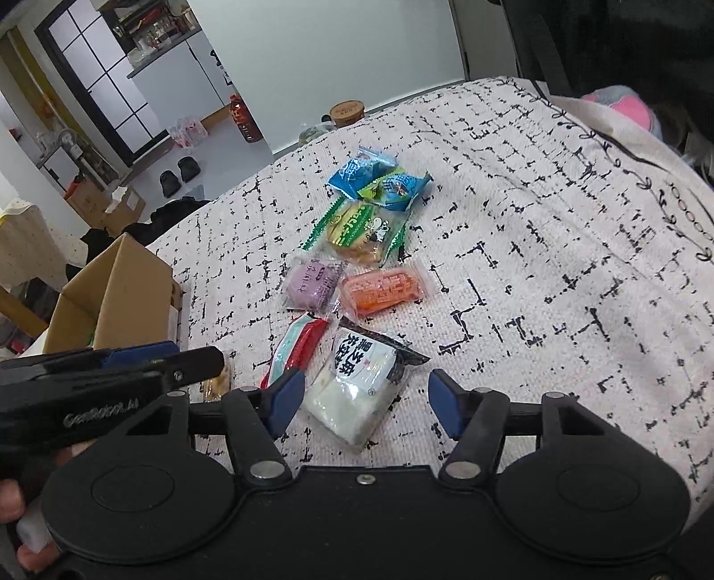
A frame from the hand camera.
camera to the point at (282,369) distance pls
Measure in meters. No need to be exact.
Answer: 0.23 meters
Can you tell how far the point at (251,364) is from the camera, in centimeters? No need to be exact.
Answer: 26 centimeters
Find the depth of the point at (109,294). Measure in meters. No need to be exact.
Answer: 0.23 meters
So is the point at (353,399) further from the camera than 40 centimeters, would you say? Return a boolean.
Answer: False
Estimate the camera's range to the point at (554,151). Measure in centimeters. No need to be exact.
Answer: 25 centimeters
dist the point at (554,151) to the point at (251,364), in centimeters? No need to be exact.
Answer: 33 centimeters
